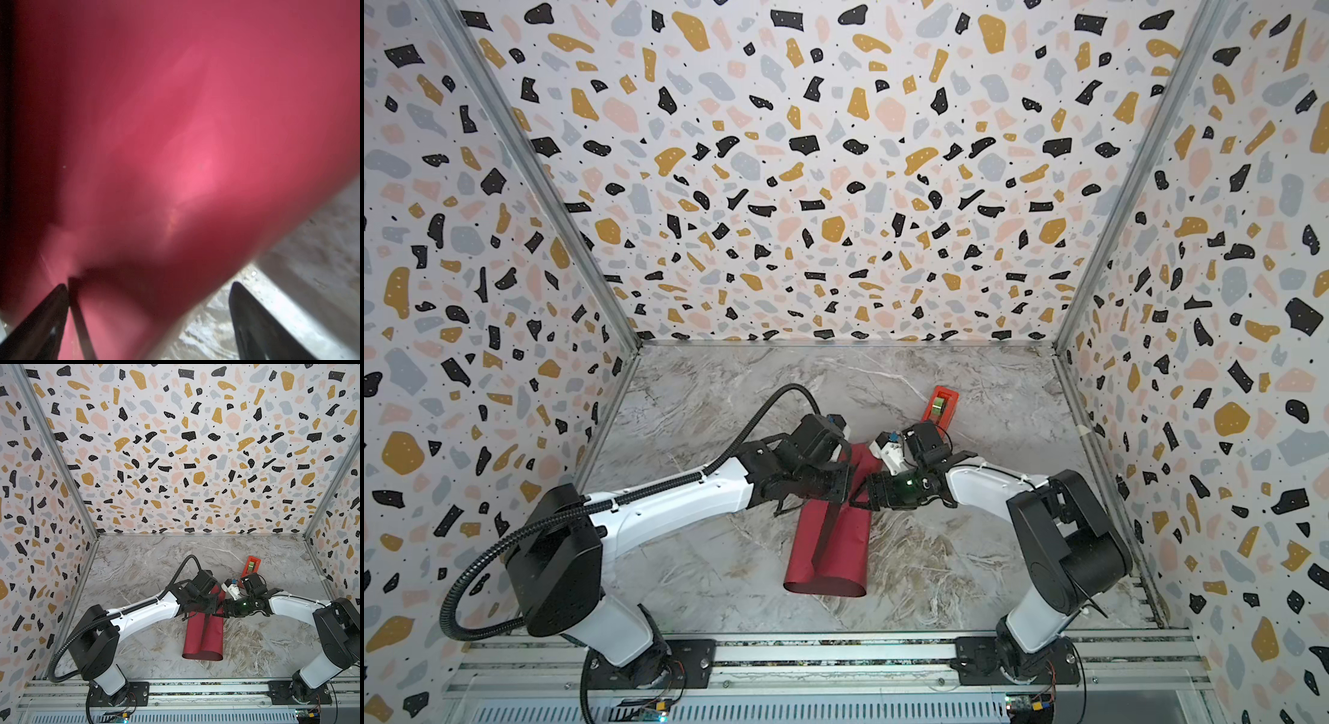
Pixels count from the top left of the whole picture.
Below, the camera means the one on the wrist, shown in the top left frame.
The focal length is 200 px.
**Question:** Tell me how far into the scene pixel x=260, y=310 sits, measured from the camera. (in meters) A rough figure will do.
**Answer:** 0.08 meters or so.

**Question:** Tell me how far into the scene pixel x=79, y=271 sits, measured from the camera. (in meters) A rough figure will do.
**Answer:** 0.09 meters or so.

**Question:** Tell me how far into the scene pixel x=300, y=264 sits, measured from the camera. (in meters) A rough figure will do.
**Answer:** 0.11 meters or so.

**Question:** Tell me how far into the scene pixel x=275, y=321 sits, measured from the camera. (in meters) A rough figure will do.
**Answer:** 0.08 meters or so.

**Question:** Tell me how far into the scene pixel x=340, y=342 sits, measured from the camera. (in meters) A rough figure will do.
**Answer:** 0.10 meters or so.

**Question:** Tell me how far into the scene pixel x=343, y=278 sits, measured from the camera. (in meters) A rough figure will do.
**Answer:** 0.10 meters or so.

